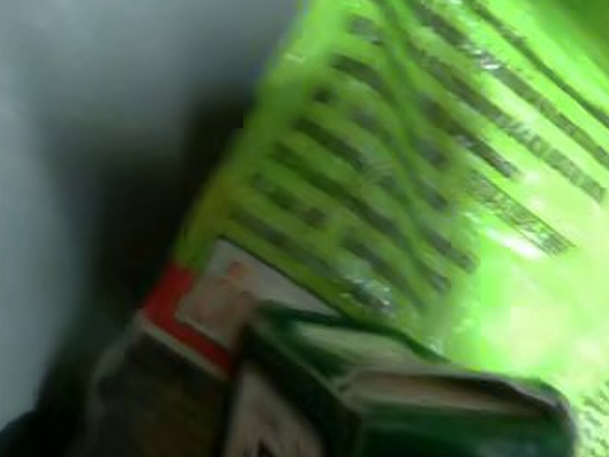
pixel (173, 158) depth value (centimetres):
9
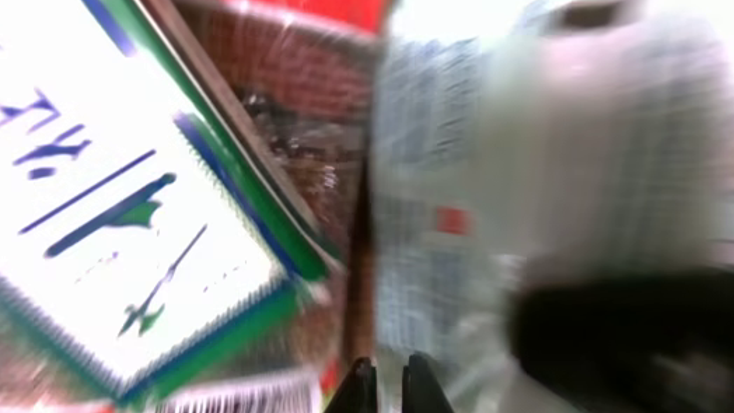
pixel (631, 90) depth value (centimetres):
10
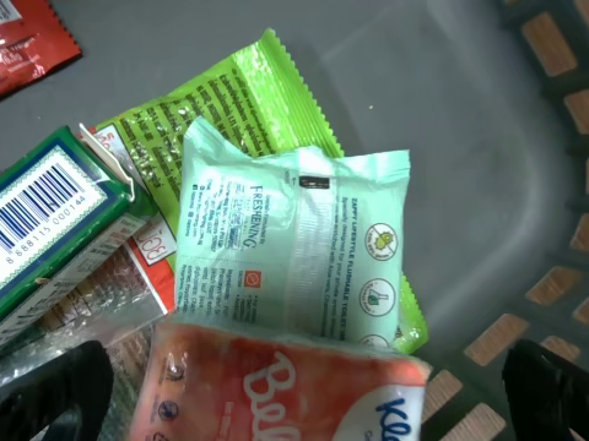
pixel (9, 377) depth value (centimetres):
13
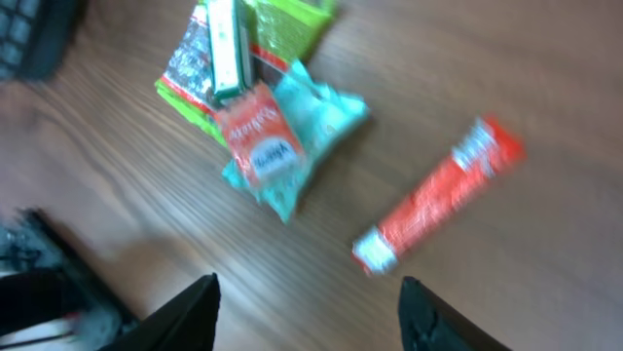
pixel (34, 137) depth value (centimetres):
47
